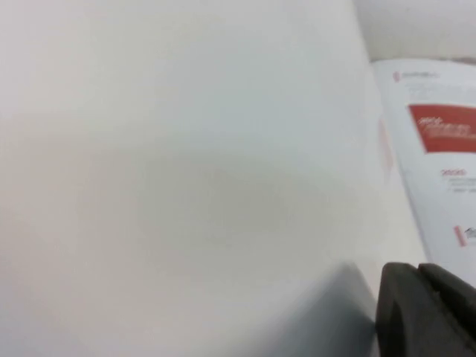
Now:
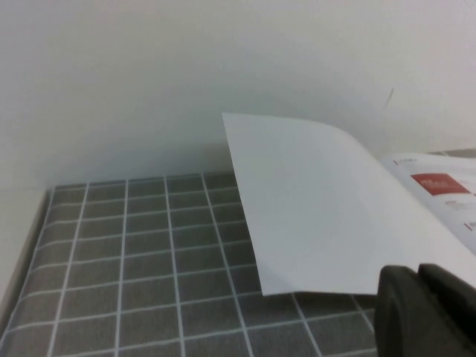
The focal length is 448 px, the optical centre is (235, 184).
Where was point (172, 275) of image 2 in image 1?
out of view
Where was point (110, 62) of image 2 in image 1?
out of view
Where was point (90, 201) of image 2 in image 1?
out of view
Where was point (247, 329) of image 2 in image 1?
out of view
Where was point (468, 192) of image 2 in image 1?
out of view
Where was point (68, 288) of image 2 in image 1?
out of view
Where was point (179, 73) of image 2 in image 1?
out of view
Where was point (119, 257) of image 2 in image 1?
out of view
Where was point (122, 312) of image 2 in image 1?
out of view
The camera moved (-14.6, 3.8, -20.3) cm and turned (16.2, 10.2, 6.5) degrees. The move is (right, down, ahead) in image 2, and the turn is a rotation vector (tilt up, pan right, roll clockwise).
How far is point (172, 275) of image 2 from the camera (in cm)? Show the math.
Match in image 1: out of view, so can't triangulate
Depth by eye ≈ 41.0 cm
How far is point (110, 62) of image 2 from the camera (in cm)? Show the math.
Match in image 1: out of view, so can't triangulate
Depth by eye ≈ 48.1 cm
